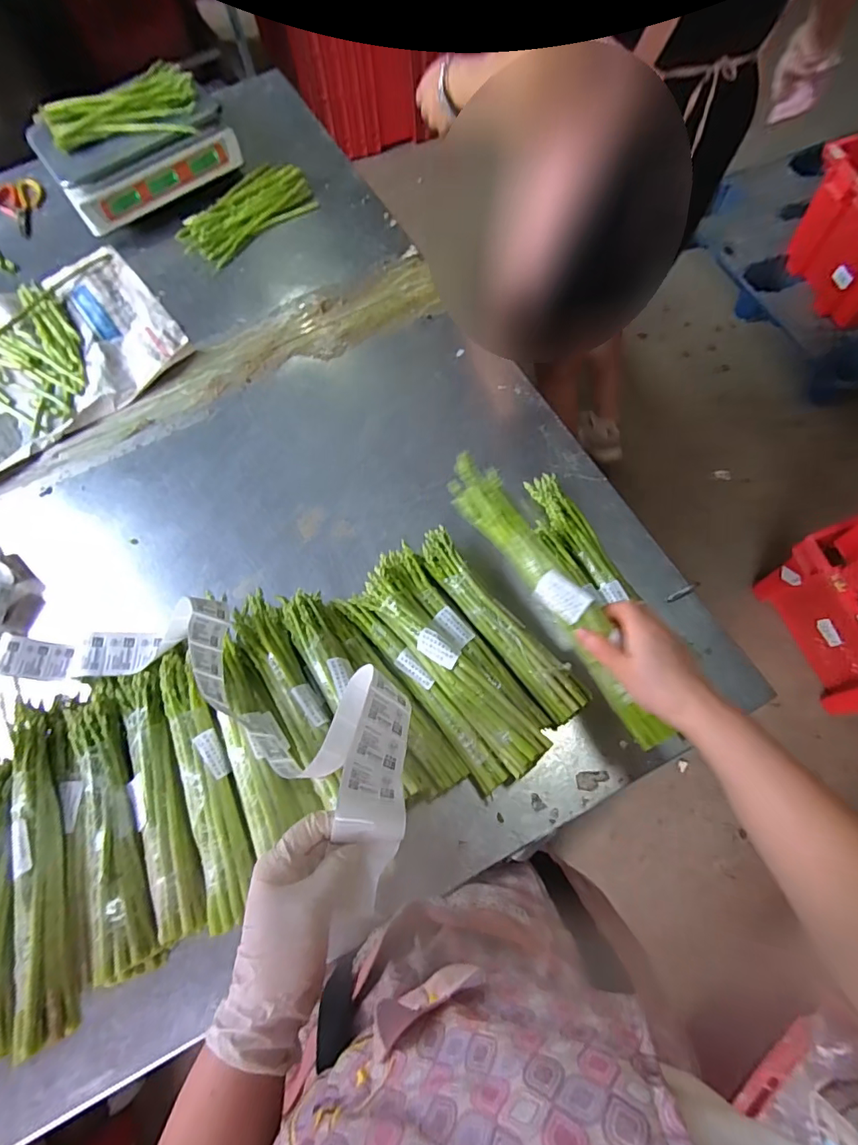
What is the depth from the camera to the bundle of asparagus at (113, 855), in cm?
49.9
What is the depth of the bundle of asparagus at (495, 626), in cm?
58.5
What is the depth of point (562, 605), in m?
0.47
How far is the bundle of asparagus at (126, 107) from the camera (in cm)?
89.1
